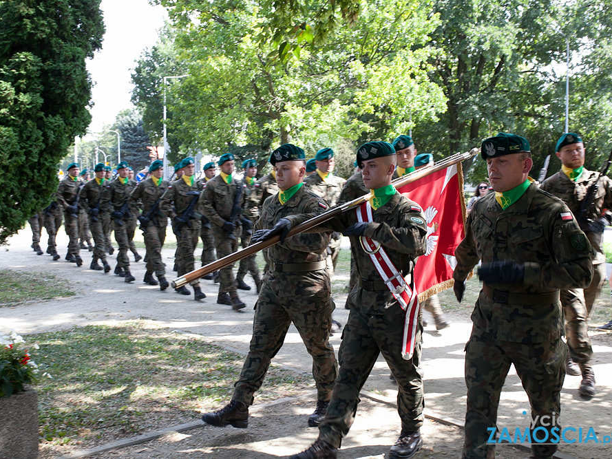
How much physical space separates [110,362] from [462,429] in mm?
3901

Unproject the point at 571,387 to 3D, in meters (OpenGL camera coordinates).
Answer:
(2.57, -1.52, -5.75)

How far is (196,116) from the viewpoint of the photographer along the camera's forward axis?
23.2 meters

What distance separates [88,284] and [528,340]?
35.0ft

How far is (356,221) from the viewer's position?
434 cm

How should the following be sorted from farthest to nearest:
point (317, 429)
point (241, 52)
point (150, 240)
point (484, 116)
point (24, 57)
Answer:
point (484, 116), point (241, 52), point (150, 240), point (24, 57), point (317, 429)

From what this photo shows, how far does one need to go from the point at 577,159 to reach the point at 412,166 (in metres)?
2.02

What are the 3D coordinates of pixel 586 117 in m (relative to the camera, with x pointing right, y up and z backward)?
(15.98, 6.39, -33.89)

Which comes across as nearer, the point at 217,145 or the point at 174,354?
the point at 174,354

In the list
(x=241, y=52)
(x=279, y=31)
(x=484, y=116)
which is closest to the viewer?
(x=279, y=31)

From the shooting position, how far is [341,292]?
11259 mm

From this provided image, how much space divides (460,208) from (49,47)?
7.56m

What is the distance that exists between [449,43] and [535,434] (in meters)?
31.5

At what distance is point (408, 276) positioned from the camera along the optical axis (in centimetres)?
416

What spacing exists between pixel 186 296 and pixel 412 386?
7.65 m

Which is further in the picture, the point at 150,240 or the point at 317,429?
the point at 150,240

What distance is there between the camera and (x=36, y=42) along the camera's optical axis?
32.1ft

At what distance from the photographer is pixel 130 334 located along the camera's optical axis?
26.0 ft

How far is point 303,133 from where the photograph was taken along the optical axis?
21.6m

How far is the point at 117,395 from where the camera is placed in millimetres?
5471

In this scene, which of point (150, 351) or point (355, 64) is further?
point (355, 64)

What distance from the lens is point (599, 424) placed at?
15.6ft

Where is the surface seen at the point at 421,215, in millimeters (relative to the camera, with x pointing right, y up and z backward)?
(791, 94, -4049)
